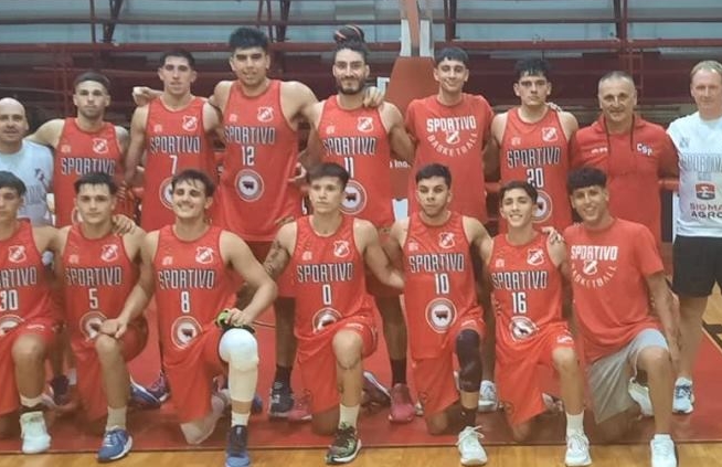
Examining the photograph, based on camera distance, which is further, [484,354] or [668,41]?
[668,41]

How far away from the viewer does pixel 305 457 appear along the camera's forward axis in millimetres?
3769

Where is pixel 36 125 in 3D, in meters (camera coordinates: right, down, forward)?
(-3.99, -1.33, 10.87)

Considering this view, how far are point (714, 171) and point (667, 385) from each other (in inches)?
44.5

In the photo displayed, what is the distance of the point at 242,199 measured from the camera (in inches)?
176

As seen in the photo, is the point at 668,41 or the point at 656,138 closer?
the point at 656,138

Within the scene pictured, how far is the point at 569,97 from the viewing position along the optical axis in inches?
436

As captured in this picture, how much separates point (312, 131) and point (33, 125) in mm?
7395

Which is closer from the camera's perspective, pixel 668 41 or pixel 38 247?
pixel 38 247

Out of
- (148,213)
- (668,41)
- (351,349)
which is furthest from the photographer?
(668,41)

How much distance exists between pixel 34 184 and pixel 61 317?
2.31 ft

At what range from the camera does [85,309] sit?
4.13 meters

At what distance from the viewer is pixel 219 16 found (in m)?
11.5

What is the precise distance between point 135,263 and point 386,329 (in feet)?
4.12

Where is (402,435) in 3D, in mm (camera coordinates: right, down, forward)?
(186, 906, 4003)

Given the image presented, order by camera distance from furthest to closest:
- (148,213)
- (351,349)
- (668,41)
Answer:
1. (668,41)
2. (148,213)
3. (351,349)

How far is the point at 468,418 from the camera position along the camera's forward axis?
381cm

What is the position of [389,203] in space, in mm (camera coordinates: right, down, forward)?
(140, -149, 4417)

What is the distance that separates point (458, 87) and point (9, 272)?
2279 millimetres

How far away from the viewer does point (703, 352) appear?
5.37 metres

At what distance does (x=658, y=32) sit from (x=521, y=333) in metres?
8.43

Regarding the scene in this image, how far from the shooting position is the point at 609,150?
4154 mm

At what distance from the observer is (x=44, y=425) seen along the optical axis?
398 centimetres
